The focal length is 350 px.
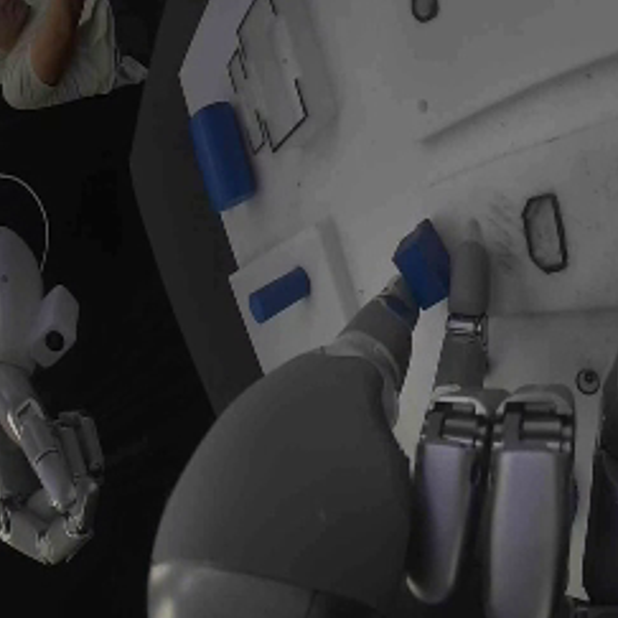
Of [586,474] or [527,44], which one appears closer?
[527,44]

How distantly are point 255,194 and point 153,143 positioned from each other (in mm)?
279

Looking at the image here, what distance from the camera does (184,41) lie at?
0.990 ft

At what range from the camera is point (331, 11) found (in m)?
0.155

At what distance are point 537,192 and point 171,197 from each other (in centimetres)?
44.1

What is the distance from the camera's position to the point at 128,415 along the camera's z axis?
131.6 centimetres

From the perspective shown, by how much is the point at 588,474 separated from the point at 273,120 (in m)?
0.222

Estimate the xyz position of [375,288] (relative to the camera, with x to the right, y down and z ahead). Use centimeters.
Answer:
(3.7, -0.9, 19.3)

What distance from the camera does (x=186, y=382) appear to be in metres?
1.436

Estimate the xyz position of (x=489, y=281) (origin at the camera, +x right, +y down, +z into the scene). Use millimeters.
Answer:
(70, -10, 122)

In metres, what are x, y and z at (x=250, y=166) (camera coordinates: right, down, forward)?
(-0.046, -0.085, 0.255)

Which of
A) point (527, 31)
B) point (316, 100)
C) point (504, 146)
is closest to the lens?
point (527, 31)

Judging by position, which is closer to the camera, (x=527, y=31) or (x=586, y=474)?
(x=527, y=31)

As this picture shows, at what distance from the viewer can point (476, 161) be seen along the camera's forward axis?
0.123 m

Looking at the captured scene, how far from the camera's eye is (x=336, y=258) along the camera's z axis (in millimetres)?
204

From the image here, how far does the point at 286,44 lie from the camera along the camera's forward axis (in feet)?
0.534

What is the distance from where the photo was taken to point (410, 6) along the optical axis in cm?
11.6

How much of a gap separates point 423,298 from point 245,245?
20.0 cm

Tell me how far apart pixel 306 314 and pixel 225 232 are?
14.9 cm

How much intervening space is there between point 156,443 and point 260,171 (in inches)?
55.50

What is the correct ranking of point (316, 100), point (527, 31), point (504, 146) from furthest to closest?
point (316, 100) > point (504, 146) > point (527, 31)

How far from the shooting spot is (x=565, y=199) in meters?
0.092

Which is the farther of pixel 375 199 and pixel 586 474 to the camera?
pixel 375 199
